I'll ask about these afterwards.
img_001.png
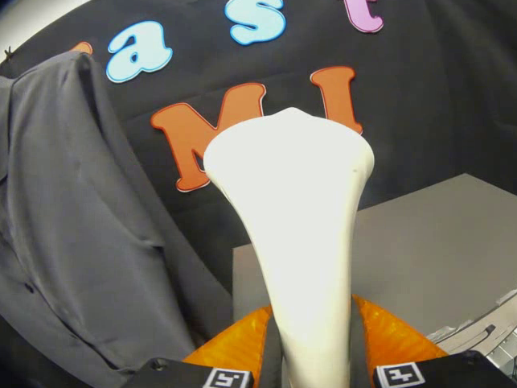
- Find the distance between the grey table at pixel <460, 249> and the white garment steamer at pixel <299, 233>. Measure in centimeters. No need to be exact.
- approx. 33 centimetres
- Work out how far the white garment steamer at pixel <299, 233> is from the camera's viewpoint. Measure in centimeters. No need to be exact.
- approx. 12 centimetres
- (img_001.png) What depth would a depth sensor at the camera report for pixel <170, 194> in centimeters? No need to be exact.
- approx. 92 centimetres
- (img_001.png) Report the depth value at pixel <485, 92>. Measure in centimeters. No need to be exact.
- approx. 72 centimetres
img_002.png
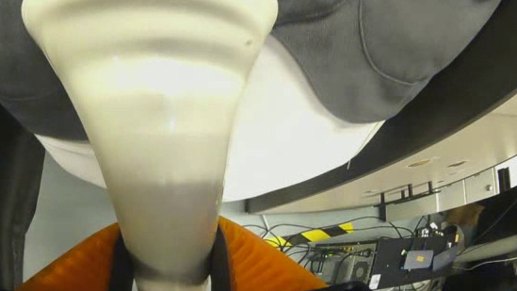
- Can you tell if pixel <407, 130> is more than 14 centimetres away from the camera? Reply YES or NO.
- YES
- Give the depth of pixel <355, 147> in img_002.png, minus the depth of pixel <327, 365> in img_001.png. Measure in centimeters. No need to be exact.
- 22 centimetres
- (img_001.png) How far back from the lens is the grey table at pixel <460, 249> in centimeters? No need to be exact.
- approx. 29 centimetres
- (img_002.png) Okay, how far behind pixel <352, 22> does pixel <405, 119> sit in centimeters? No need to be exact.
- approx. 15 centimetres
